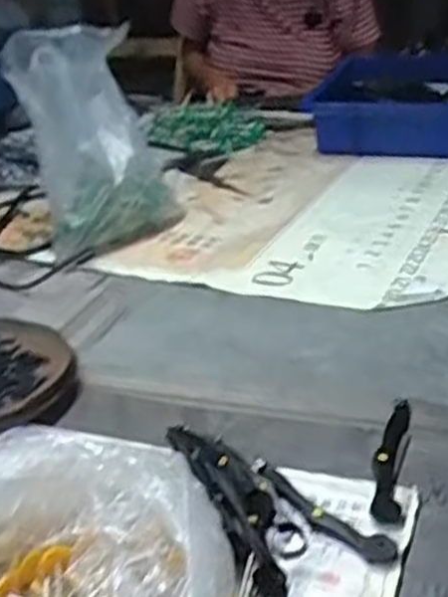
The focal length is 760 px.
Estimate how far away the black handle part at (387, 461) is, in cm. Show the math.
Endpoints: (398, 400), (387, 524)
Physical span ≈ 7.7 cm
Span in pixels = sqrt((398 - 387)^2 + (524 - 400)^2) = 124 px
Depth = focal length * physical span / span in pixels = 760 * 7.7 / 124 = 47.2 cm
